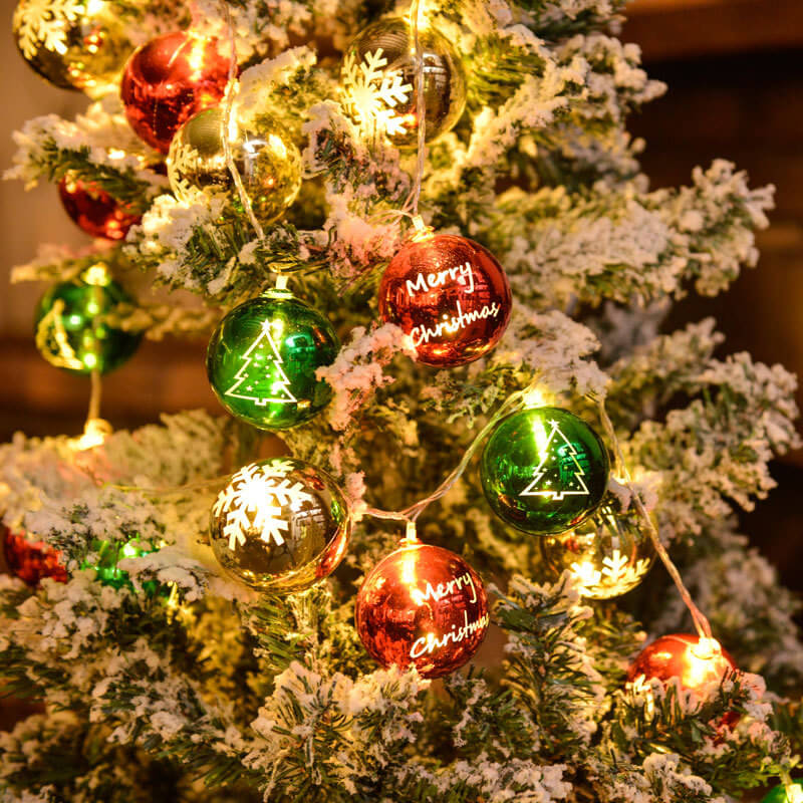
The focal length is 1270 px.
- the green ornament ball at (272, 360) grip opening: 0.061 m
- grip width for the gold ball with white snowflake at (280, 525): 0.061 m
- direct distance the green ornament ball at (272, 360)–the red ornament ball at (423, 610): 0.127 m
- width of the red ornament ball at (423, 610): 0.059 m
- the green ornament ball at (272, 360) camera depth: 0.549 m
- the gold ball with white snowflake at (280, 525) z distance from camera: 0.541 m
